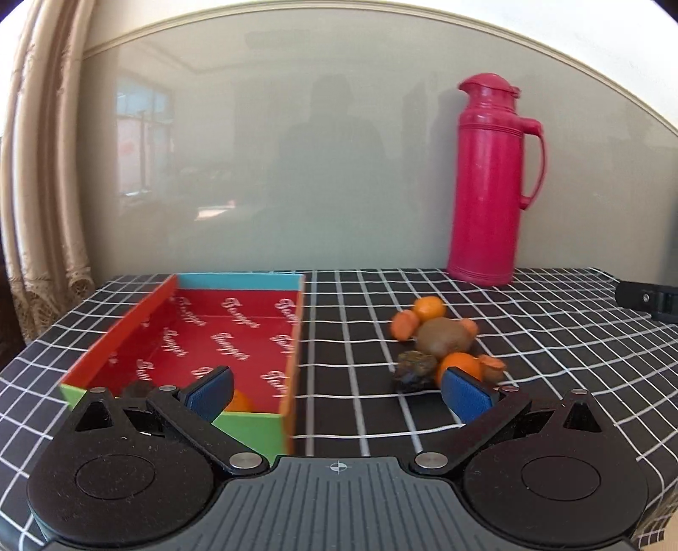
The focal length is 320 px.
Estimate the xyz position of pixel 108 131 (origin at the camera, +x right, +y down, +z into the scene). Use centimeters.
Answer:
(-49.5, -34.7, 47.9)

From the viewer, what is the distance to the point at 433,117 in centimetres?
52.8

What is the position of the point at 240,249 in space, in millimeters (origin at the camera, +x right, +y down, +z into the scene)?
(-193, -86, 597)

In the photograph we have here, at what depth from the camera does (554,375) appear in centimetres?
27.0

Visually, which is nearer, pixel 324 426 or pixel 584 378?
pixel 324 426

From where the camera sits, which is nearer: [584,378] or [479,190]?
[584,378]

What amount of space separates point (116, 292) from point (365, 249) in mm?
478

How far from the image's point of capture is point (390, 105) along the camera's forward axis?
0.517 m

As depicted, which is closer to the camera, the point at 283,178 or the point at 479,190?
the point at 479,190

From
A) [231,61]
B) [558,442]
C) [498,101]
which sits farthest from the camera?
[231,61]

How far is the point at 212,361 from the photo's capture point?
0.294 m

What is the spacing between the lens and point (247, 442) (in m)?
0.163

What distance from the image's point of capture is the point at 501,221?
0.488m

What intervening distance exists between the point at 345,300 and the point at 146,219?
45.1cm

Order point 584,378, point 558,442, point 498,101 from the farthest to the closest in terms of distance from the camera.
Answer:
point 498,101 → point 584,378 → point 558,442

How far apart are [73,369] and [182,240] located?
1.516 ft

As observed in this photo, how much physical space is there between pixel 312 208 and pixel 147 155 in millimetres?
366

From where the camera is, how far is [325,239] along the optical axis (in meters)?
0.602

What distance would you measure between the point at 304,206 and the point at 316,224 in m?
0.042

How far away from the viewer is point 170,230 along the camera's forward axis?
0.572m

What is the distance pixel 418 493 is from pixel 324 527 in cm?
1.9

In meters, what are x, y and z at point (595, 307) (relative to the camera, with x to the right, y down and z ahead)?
(0.456, 0.026, 0.425)

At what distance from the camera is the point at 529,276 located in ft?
1.890
